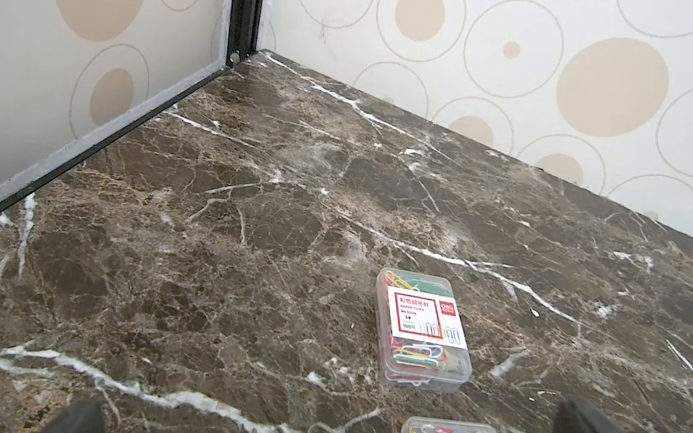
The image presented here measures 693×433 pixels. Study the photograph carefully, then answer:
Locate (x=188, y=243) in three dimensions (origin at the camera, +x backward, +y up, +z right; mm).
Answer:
(-312, -16, -111)

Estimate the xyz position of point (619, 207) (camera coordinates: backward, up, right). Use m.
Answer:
(-0.512, 0.012, 0.300)

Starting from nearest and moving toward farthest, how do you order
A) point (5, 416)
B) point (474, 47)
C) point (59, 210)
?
point (5, 416) → point (59, 210) → point (474, 47)

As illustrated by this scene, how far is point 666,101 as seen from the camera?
0.49 meters

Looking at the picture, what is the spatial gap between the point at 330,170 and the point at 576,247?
0.790 ft

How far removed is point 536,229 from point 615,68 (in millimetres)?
199

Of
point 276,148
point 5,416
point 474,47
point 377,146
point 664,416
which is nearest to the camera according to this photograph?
point 5,416

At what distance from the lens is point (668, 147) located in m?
0.51

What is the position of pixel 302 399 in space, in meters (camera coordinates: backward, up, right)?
(-0.261, -0.094, -0.025)

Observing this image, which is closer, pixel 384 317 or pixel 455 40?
pixel 384 317

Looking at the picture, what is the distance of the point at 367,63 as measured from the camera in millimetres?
567

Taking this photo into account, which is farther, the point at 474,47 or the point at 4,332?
the point at 474,47

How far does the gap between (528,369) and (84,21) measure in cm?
42.8

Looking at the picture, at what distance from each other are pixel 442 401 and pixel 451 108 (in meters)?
0.37

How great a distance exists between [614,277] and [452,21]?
300 mm

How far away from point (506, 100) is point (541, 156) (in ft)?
0.26

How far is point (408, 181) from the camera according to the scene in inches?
17.26

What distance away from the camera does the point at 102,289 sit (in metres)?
0.27

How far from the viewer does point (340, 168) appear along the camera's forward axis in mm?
423

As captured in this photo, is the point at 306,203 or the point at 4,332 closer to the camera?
the point at 4,332

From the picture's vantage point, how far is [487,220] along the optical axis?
429 mm

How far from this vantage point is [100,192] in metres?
0.32

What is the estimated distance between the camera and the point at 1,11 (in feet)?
0.95
